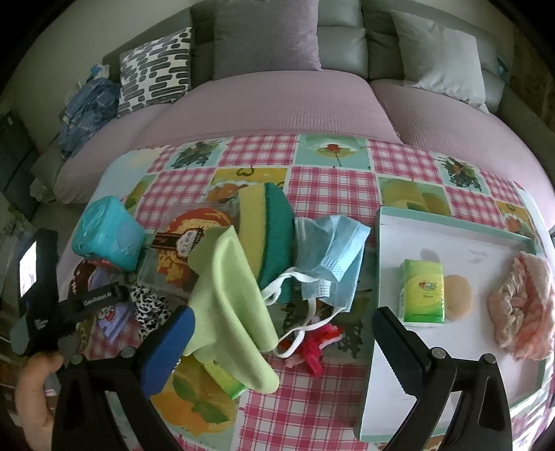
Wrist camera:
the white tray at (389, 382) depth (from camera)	14.9cm
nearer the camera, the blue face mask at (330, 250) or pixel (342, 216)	The blue face mask at (330, 250)
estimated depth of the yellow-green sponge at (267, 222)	16.0cm
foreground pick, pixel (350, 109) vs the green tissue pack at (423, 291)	The green tissue pack at (423, 291)
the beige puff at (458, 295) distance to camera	15.9cm
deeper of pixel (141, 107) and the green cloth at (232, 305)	Pixel (141, 107)
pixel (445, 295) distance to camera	16.5cm
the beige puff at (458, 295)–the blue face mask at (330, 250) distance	15.1cm
